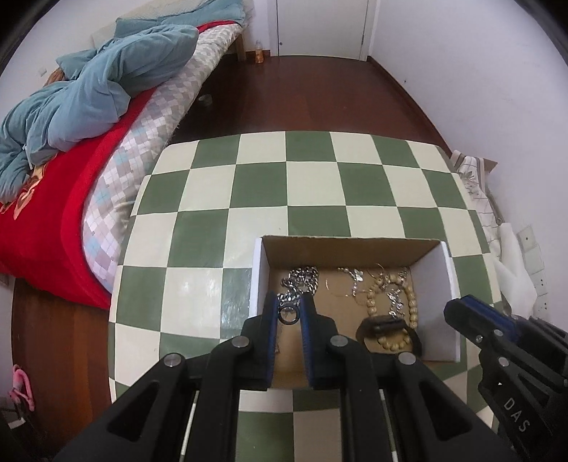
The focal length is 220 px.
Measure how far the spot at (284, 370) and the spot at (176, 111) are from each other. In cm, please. 59.7cm
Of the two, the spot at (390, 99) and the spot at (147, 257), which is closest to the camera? the spot at (147, 257)
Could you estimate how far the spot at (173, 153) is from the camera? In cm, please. 34.3cm
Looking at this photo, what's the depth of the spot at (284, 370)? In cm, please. 19.2cm
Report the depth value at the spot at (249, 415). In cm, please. 16.8cm
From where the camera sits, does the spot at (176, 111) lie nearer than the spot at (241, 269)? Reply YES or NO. NO
